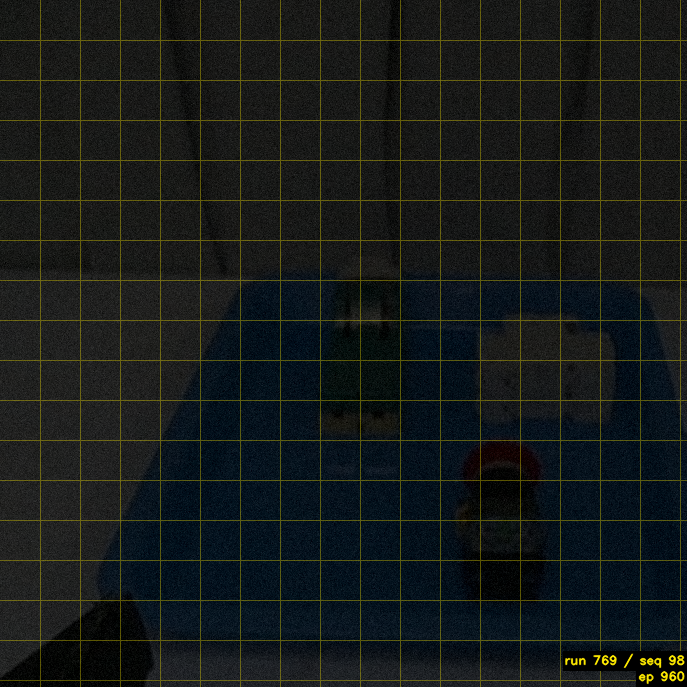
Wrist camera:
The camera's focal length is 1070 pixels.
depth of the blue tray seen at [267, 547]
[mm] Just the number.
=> 509
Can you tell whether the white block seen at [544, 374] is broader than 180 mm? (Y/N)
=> N.
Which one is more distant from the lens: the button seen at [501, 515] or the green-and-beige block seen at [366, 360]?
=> green-and-beige block
